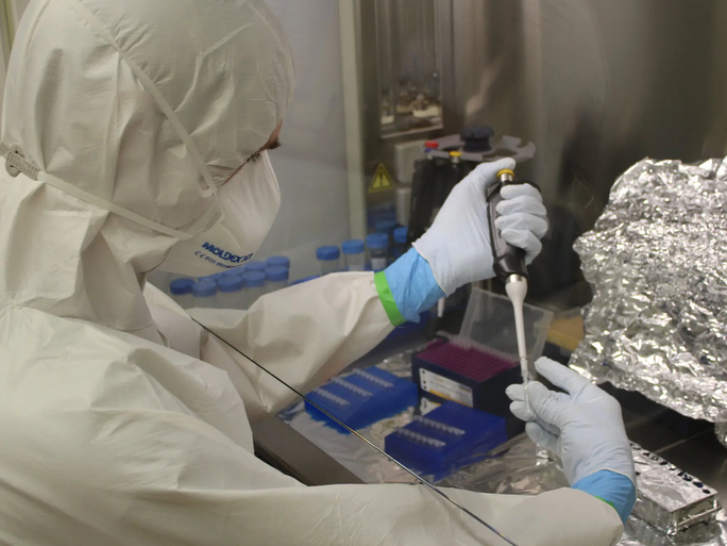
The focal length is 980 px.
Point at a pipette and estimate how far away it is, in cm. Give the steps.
Location: (510, 267)
Edges: (497, 174), (527, 401)
Size in pixels = sqrt((527 - 497)^2 + (401 - 174)^2) = 229 px
Real size ≈ 27.1 cm
Depth = focal length * real size / size in pixels = 980 * 27.1 / 229 = 116.0 cm
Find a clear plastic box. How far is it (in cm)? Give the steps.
Location: (502, 325)
Edges: (463, 314), (545, 337)
Size in pixels = sqrt((545 - 463)^2 + (337 - 314)^2) = 85 px
Real size ≈ 10.0 cm
Depth = focal length * real size / size in pixels = 980 * 10.0 / 85 = 115.3 cm
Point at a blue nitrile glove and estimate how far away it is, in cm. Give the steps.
Location: (579, 433)
Edges: (535, 363), (632, 506)
Size in pixels = sqrt((632 - 535)^2 + (506 - 363)^2) = 173 px
Real size ≈ 18.0 cm
Depth = focal length * real size / size in pixels = 980 * 18.0 / 173 = 102.0 cm
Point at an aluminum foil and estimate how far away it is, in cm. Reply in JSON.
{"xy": [698, 280], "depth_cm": 114.6}
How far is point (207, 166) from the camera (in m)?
0.99
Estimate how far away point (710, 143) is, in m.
1.16
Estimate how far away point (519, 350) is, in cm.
110.5
